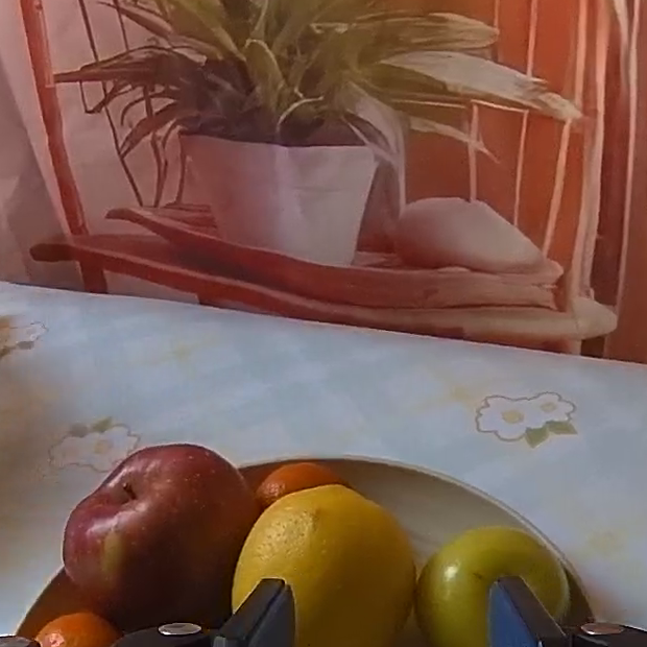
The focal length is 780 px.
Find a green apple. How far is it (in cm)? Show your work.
Position in the image: (453, 593)
Endpoints: (419, 622), (552, 554)
Span in pixels = √((552 − 419)² + (622 − 554)²) = 149 px
Actual span ≈ 4.5 cm
Depth = focal length × actual span / span in pixels = 780 × 4.5 / 149 = 23.6 cm
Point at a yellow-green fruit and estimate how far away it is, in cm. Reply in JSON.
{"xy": [342, 555], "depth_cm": 21.8}
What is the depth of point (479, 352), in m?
0.396
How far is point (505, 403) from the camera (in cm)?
36.0
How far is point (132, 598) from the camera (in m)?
0.229
